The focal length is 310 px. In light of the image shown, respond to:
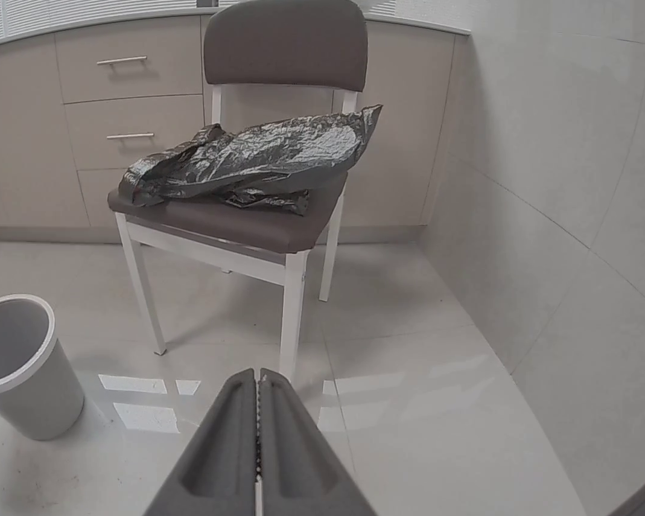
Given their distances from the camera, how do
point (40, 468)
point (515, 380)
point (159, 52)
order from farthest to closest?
point (515, 380) > point (159, 52) > point (40, 468)

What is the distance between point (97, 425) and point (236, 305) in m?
0.488

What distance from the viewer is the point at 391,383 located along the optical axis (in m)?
0.756

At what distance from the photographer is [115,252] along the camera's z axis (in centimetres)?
98.9

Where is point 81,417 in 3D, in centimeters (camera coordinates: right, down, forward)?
(-49.7, 37.2, 52.1)

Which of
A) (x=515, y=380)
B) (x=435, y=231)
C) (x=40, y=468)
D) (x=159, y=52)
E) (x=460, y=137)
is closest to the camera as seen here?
(x=40, y=468)

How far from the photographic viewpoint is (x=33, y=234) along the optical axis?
91.3 cm

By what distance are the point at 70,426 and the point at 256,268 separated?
1.818 feet

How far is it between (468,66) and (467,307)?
0.738 meters

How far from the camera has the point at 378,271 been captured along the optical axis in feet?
3.657

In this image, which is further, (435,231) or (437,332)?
(435,231)

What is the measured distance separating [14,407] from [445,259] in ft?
4.022

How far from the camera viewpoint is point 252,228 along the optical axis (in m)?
0.404

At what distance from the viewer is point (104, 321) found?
741 mm

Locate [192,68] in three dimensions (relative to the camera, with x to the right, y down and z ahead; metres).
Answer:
(-0.337, -0.513, 0.698)

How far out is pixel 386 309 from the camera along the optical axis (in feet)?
3.175

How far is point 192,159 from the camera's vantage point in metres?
0.479

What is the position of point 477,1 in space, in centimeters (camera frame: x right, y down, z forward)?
(49.8, -71.1, 70.5)

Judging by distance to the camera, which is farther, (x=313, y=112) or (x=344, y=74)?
(x=313, y=112)

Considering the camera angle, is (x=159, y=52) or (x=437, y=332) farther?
(x=437, y=332)

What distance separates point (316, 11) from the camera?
1.739 ft

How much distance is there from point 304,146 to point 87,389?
71.6 cm

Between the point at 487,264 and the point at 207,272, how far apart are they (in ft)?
2.837
